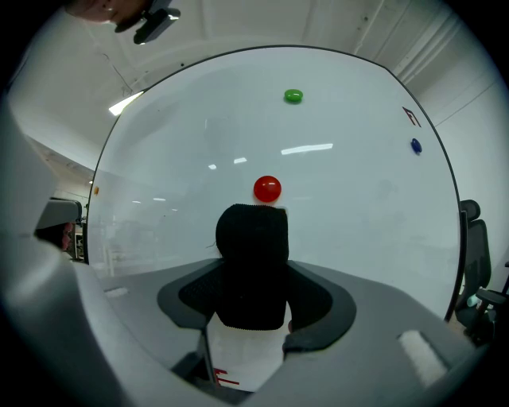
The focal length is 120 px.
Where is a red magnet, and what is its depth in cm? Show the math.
Location: (266, 188)
Endpoints: (253, 189), (281, 189)
Size in pixels = 281 - 253 = 28 px
Real size: about 2.9 cm
Distance from the camera = focal length * real size / size in pixels = 120 * 2.9 / 28 = 12.4 cm
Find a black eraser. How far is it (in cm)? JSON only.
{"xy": [251, 255], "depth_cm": 8.9}
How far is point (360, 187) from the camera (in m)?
0.117
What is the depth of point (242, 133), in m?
0.152
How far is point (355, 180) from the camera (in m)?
0.119
